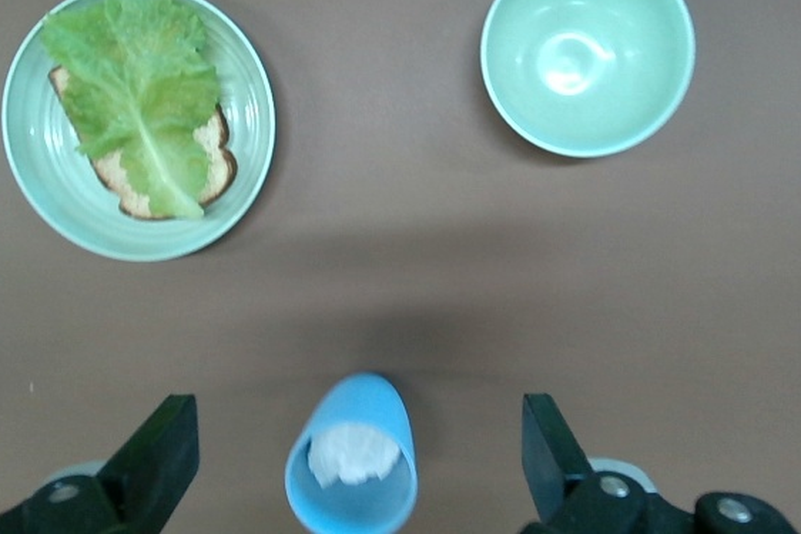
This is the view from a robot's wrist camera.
<question>Are the fingers to the left of the green bowl at column 586, row 39?
(A) Yes
(B) No</question>
<answer>(A) Yes</answer>
<question>is the green bowl at column 586, row 39 left or right of the blue cup in this picture?
(A) left
(B) right</question>
<answer>(B) right</answer>
<question>In the direction the gripper is pointing, would moving 10 cm leave the fingertips short of the green bowl at column 586, row 39?
(A) Yes
(B) No</question>
<answer>(A) Yes</answer>
<question>Looking at the photo, should the gripper move up or down to decrease its distance from the blue cup?
(A) up
(B) down</question>
<answer>(B) down</answer>
<question>To drag the blue cup across to the green bowl at column 586, row 39, does it go up or down in the image?
(A) down
(B) up</question>
<answer>(B) up</answer>
